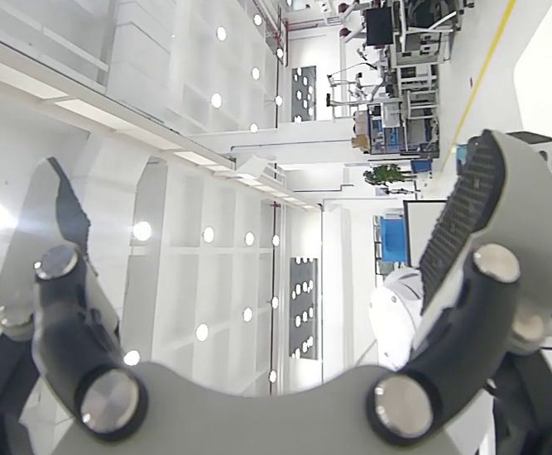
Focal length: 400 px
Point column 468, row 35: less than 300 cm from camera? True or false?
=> false
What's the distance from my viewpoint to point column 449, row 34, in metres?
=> 4.842 m
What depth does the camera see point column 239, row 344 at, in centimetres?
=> 663.4 cm
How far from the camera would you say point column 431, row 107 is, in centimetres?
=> 625.0 cm
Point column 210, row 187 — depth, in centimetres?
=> 572.6 cm
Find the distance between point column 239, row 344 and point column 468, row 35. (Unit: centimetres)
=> 533.3 cm
